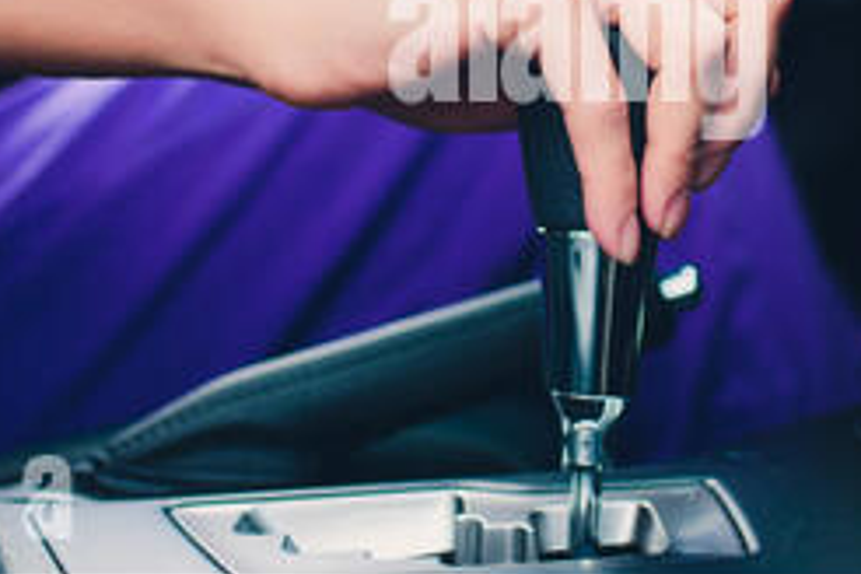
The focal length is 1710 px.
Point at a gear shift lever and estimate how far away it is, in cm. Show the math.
Position in the image: (582, 295)
Edge pixels: (589, 547), (610, 36)
Apparent size = sqrt((610 - 589)**2 + (547 - 36)**2) = 511 px
Real size ~ 14.0 cm
Depth = focal length * real size / apparent size = 1710 * 14.0 / 511 = 46.8 cm
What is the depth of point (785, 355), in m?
0.69
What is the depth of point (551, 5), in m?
0.43
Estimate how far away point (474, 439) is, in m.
0.59
